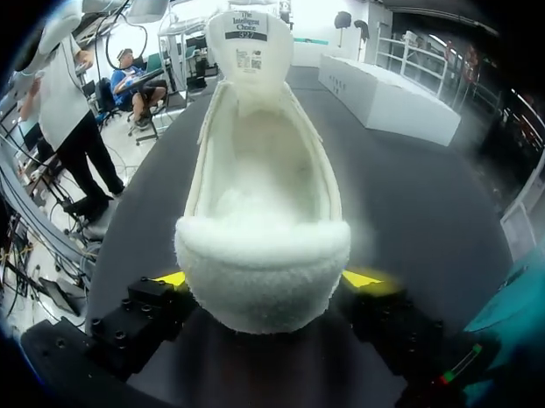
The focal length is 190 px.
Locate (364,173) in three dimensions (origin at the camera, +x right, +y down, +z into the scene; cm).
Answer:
(11.8, -3.8, 21.3)

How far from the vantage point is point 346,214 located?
174 mm

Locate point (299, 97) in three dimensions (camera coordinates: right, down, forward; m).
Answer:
(0.064, -0.252, 0.384)

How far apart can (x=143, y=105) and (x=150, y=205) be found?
2.21 m

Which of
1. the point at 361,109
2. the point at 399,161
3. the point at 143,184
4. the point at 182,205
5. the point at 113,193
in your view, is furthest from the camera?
the point at 113,193

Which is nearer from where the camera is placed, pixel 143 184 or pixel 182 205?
pixel 182 205

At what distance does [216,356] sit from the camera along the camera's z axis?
0.10 meters

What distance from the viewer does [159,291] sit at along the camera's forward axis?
0.06 metres

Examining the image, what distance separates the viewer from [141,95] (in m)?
1.35

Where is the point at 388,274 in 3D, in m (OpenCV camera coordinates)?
(0.104, 0.063, 0.133)

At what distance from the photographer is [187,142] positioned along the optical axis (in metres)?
0.26

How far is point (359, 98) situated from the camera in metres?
0.29

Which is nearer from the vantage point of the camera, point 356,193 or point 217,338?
point 217,338

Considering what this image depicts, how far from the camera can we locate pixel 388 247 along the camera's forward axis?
150mm

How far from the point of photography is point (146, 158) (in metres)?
0.24

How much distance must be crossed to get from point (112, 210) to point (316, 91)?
1.06 meters

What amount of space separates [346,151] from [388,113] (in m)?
0.15

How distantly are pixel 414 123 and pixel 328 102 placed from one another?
205mm

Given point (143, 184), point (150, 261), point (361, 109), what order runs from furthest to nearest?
point (361, 109) > point (143, 184) > point (150, 261)

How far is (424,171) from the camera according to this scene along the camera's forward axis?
22.6 cm

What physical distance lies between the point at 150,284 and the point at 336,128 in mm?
324

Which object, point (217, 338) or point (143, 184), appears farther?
point (143, 184)

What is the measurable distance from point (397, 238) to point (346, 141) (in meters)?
0.17
